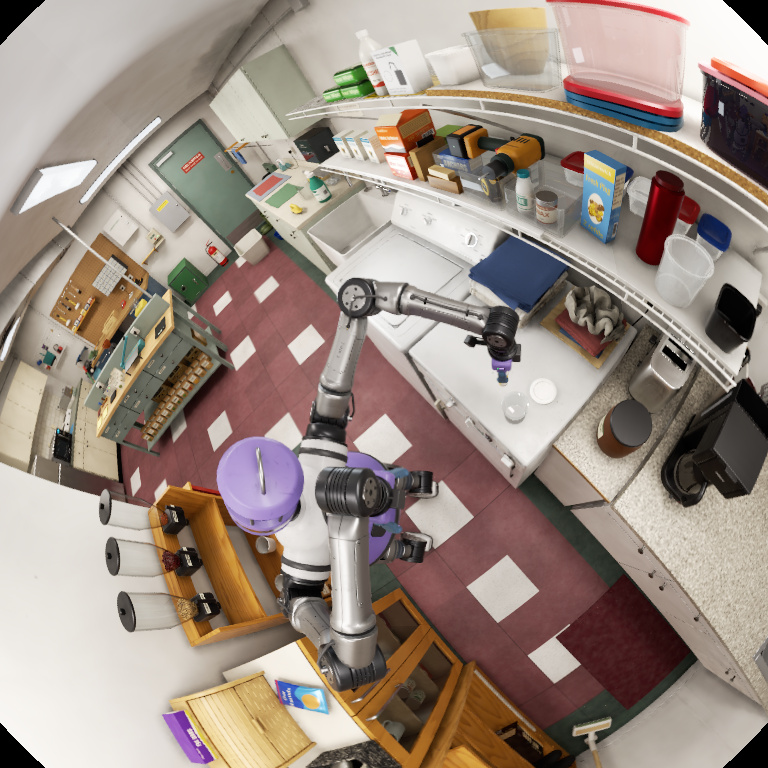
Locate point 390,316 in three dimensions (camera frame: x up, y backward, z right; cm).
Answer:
(27.9, -125.6, 2.7)

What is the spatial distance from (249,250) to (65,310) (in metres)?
3.369

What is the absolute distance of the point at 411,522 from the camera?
5.751 ft

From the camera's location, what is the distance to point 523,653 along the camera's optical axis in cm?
115.4

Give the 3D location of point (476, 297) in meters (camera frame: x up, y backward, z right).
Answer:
(0.340, -1.145, 0.364)

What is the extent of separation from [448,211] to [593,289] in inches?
28.01

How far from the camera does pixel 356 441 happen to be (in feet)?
6.951

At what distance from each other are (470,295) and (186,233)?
4.625m

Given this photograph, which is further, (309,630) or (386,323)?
(386,323)

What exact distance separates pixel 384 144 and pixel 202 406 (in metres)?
3.104

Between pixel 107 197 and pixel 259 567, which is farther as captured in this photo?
pixel 107 197

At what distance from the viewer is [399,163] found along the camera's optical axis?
0.835 metres

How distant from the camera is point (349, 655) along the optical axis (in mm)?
325

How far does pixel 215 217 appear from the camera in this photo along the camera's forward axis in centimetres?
378.0

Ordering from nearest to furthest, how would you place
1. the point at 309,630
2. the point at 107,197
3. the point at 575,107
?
the point at 575,107
the point at 309,630
the point at 107,197

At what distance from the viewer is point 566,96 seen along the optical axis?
270 millimetres

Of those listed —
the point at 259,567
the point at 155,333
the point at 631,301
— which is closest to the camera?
the point at 631,301

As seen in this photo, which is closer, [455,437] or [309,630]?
[309,630]

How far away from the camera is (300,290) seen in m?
3.071

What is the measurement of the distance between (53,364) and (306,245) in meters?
5.183

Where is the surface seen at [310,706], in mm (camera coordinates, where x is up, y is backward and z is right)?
(-1012, -566, -231)

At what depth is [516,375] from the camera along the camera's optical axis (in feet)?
3.162

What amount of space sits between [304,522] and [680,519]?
109.0 cm
